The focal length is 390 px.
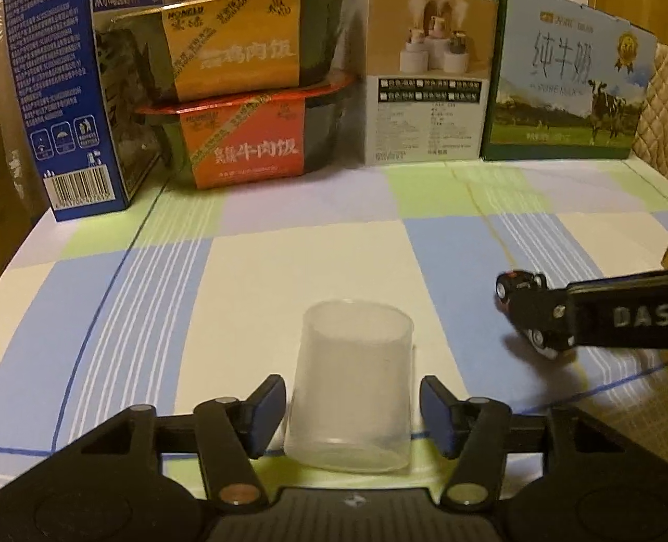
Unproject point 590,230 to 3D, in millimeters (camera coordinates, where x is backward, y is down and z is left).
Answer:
(-289, -39, -226)

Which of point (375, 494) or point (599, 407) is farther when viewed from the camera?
point (599, 407)

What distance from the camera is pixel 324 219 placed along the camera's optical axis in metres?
0.301

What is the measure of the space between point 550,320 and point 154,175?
1.271ft

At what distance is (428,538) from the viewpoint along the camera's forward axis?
48 mm

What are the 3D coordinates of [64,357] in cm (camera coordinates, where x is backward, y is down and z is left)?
(-19.6, 5.1, 16.9)

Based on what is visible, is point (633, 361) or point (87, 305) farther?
point (87, 305)

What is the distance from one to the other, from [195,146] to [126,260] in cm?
11.0

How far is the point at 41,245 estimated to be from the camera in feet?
0.956

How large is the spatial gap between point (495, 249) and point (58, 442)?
308 mm

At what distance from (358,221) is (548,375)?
0.177 meters

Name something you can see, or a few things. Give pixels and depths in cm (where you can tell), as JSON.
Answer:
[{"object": "clear plastic cup", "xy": [351, 386]}, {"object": "checked counter", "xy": [312, 250], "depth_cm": 27.0}]

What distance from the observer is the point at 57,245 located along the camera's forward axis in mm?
290

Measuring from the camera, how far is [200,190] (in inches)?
13.63

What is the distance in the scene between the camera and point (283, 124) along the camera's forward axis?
0.306 metres

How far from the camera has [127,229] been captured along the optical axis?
0.992 ft

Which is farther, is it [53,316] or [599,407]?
[53,316]

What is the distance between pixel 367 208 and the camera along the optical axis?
31.1 cm
